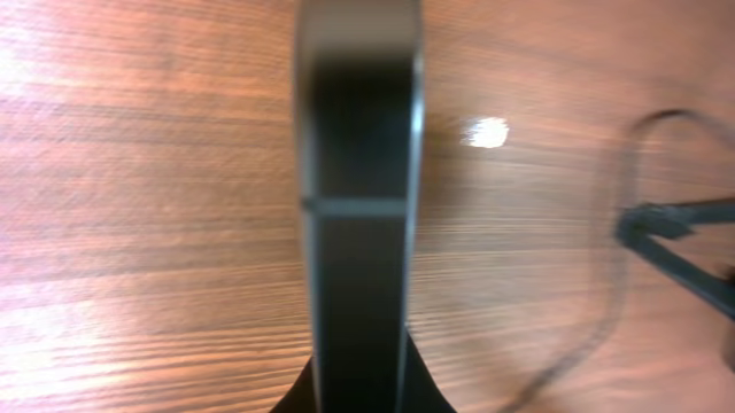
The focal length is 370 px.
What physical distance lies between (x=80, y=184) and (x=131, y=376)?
0.109 metres

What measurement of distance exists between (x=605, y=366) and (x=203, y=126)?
41.5 cm

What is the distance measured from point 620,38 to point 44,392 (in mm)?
403

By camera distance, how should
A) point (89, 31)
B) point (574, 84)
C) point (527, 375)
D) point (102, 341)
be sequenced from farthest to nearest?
point (527, 375) → point (574, 84) → point (102, 341) → point (89, 31)

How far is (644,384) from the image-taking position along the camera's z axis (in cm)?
40.5

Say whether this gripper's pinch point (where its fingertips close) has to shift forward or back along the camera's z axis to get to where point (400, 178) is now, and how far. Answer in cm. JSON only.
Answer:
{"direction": "back", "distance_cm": 5.1}

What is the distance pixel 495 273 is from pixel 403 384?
0.231m

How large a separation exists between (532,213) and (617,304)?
157mm

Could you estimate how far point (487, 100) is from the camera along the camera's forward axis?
0.229m

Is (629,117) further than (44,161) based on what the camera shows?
Yes

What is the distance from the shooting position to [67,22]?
150mm

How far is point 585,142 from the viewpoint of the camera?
26.7cm

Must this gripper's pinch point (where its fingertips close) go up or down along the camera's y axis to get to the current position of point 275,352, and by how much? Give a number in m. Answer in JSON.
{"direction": "down", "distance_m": 0.056}

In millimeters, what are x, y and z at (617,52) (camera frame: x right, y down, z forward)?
(171, -107, 254)

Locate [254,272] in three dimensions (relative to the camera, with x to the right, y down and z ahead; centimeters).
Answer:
(-6.4, 3.6, 20.9)

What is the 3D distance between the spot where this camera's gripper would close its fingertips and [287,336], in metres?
0.149

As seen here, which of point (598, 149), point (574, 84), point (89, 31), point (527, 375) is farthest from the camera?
point (527, 375)

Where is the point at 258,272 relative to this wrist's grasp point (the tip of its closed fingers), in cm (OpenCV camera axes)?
(-6.1, 0.3, 11.4)

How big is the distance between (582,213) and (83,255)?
1.062 ft

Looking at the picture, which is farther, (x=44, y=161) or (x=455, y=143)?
(x=455, y=143)

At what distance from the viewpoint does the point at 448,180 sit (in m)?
0.236

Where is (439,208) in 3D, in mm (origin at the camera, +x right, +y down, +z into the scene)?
(45, 0, 239)

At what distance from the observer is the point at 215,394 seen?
22.3 centimetres

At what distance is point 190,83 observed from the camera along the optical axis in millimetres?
171

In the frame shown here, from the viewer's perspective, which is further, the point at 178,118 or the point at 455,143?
the point at 455,143

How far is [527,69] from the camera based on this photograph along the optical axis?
23.2 centimetres

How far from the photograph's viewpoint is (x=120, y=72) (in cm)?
16.1
